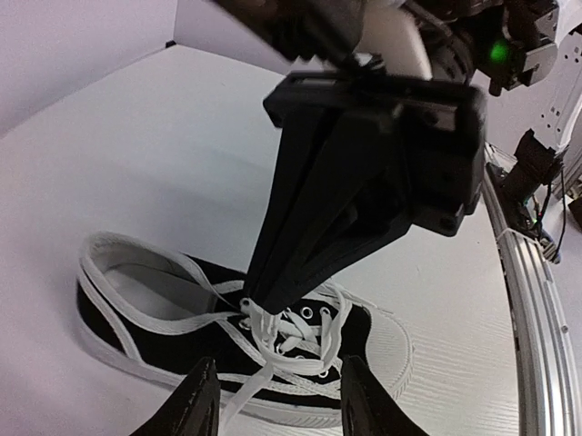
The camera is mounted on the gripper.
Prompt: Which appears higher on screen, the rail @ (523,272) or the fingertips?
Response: The rail @ (523,272)

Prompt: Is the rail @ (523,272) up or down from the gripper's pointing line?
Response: Down

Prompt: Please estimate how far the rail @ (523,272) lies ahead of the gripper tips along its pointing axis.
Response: About 21.3 cm

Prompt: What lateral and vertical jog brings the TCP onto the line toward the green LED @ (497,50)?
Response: 13.5 cm right, 11.9 cm up

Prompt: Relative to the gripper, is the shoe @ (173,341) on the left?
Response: Yes

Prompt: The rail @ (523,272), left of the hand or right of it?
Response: Right

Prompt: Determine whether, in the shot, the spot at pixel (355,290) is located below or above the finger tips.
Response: Above

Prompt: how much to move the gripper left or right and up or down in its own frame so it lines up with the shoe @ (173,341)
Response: 5.7 cm left, 3.6 cm down

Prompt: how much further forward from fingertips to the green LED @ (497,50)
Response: About 11.2 cm

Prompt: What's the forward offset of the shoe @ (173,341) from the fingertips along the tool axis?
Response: About 4.2 cm

